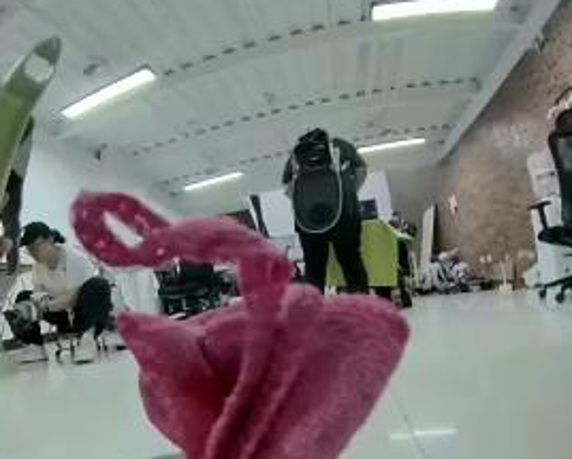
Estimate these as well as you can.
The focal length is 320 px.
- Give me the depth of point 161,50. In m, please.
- 3.171m from the camera.
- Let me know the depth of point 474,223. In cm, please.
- 520.2cm, roughly.
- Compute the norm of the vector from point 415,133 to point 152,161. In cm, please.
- ~492.8cm
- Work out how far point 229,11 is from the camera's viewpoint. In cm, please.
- Its depth is about 290.2cm.
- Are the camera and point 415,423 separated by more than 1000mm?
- No.
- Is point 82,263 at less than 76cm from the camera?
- No.
